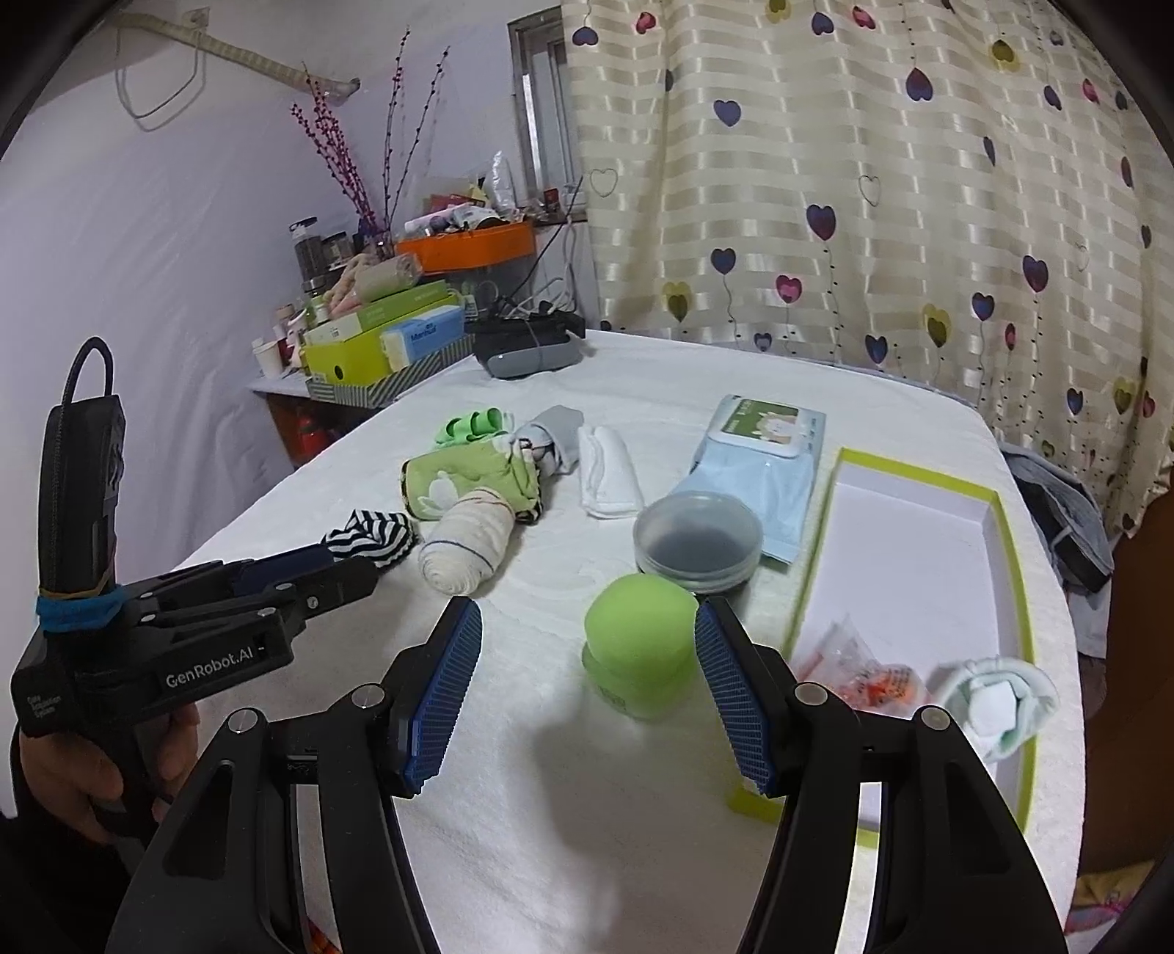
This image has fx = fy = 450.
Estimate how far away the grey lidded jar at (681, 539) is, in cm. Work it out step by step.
Actual span ~ 6.8 cm
Opposite edges: (633, 533), (761, 550)
Apparent span = sqrt((761 - 633)**2 + (550 - 533)**2) = 129 px
Depth = focal length * actual span / apparent span = 450 * 6.8 / 129 = 23.7 cm
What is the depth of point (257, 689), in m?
0.226
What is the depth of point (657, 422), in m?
0.449
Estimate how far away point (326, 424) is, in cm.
108.3
